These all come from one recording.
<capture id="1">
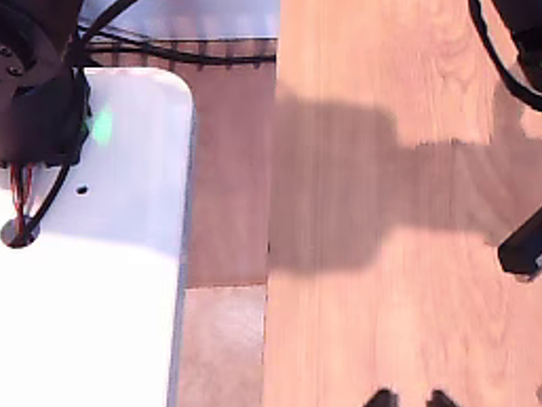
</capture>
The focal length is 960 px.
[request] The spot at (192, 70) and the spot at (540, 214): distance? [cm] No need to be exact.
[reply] About 126 centimeters
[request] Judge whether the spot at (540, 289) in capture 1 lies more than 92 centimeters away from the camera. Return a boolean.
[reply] False
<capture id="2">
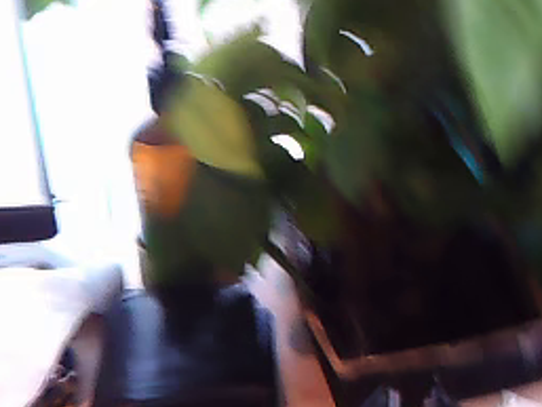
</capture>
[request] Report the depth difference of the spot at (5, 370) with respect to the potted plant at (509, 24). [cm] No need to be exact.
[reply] About 29 centimeters
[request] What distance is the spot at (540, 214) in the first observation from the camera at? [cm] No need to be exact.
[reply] About 36 centimeters
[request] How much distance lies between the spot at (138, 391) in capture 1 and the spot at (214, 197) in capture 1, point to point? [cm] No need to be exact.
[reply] About 99 centimeters
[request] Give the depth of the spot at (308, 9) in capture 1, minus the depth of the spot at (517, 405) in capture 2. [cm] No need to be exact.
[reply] 12 centimeters
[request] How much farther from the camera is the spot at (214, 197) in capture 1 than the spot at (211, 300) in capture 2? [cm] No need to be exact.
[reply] 90 centimeters
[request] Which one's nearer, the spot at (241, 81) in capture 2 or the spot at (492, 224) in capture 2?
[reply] The spot at (241, 81) in capture 2
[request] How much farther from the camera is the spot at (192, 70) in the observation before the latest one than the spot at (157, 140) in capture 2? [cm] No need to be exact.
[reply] 104 centimeters
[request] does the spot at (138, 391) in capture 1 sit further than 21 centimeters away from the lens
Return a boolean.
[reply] True
